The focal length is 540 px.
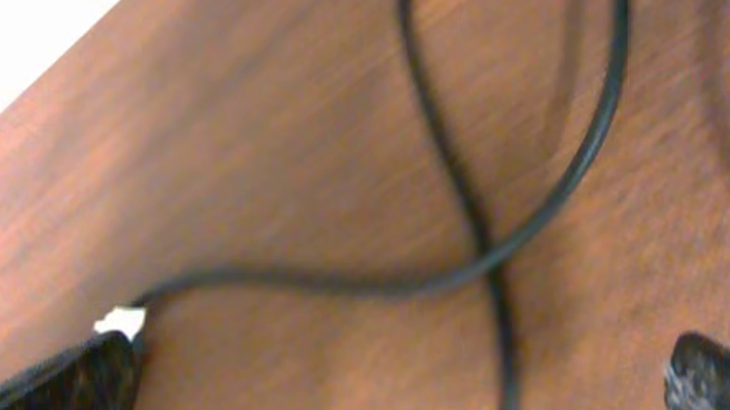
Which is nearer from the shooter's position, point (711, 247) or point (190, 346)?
point (711, 247)

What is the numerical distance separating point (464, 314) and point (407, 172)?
5.8 centimetres

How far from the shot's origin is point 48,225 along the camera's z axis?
1.037 feet

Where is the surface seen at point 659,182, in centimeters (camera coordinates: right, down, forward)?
(9.3, -0.7, 16.2)

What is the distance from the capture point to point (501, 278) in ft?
0.60

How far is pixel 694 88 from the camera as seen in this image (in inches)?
6.33

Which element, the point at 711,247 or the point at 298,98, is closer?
the point at 711,247

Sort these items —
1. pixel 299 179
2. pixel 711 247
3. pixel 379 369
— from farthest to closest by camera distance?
pixel 299 179
pixel 379 369
pixel 711 247

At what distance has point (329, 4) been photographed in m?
0.24

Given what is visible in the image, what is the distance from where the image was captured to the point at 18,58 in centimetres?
33.4

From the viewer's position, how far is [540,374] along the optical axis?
17.3cm

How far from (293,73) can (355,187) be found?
6.5 centimetres

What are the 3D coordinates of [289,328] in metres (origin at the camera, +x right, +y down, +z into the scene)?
(-0.030, 0.050, 0.224)

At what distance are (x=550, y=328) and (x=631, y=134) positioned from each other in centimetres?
6.8

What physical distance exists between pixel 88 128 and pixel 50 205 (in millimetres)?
50

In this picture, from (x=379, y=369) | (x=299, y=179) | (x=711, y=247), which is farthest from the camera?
(x=299, y=179)

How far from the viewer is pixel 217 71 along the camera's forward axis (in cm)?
26.8

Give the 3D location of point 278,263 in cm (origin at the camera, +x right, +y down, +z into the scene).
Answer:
(-3.6, 2.4, 23.2)

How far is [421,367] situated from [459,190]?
0.212ft

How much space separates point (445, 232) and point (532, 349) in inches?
1.97

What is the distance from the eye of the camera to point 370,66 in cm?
22.4

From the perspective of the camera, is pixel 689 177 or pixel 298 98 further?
pixel 298 98

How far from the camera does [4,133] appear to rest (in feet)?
1.17
